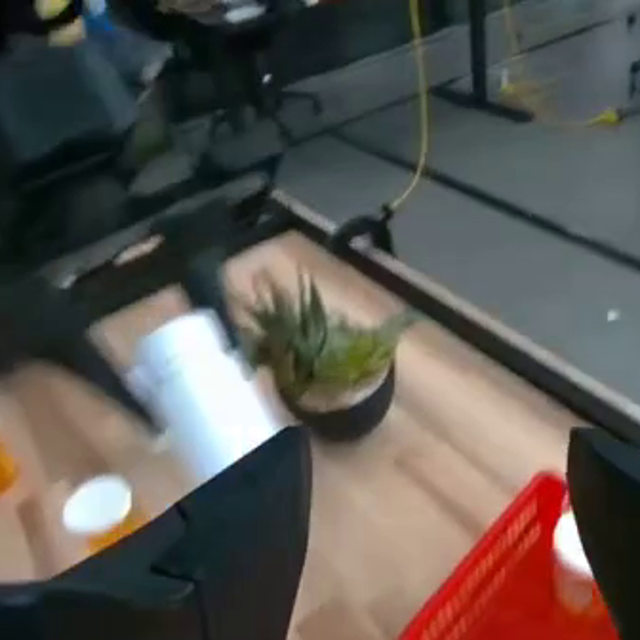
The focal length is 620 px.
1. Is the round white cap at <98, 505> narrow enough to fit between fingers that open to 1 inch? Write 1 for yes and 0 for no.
0
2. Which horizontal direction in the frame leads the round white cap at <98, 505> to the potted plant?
Right.
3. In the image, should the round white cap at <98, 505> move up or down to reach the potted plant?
Up.
